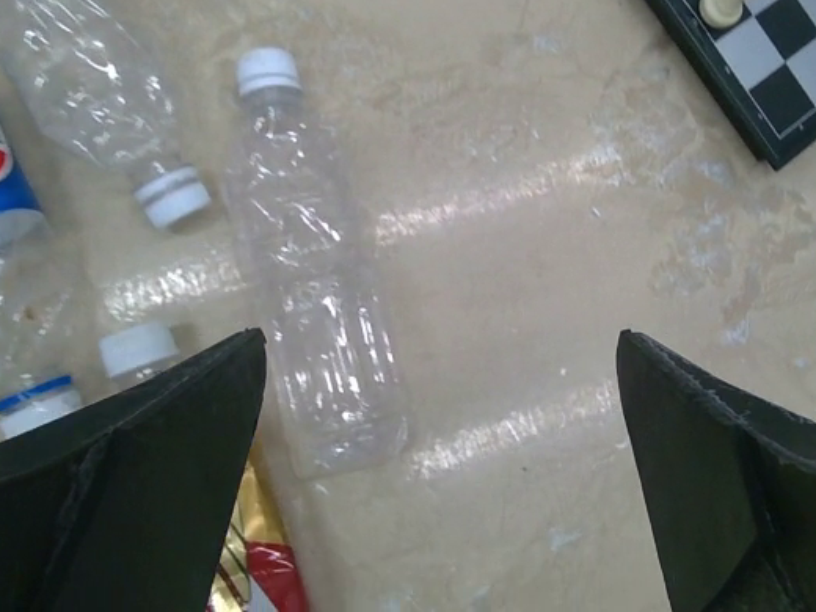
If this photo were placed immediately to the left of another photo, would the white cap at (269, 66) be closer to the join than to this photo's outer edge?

no

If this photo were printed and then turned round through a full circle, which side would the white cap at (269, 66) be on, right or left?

left

